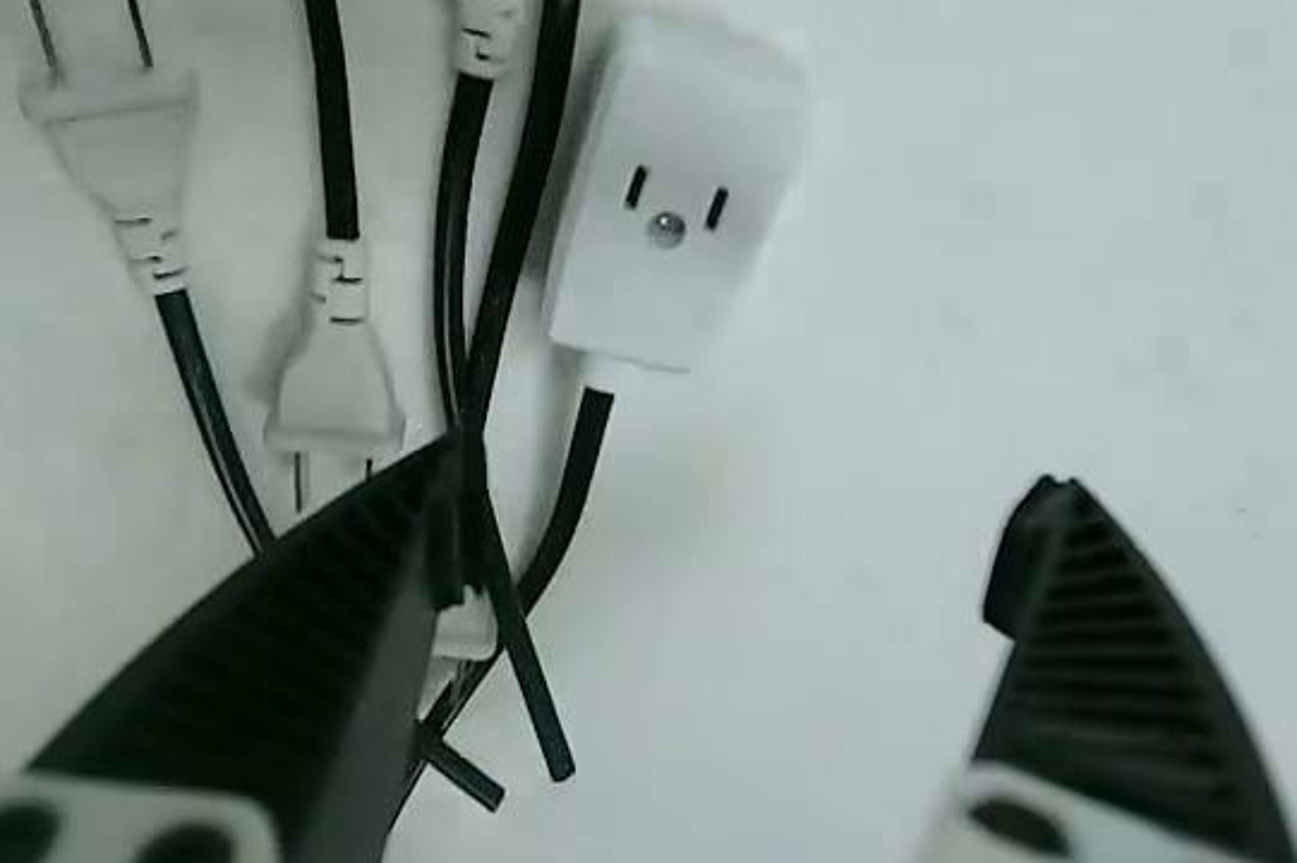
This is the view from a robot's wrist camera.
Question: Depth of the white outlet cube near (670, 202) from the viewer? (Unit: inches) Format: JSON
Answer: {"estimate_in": 6.4}

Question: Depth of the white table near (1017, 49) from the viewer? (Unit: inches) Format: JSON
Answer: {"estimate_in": 6.5}

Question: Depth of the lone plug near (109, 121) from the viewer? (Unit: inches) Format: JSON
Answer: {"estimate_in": 7.1}

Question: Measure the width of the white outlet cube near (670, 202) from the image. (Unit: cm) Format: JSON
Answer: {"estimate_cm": 3.1}

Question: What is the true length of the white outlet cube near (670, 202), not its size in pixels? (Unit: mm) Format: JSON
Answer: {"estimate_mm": 55}

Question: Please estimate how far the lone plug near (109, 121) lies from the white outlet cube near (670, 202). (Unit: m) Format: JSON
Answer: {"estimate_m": 0.093}

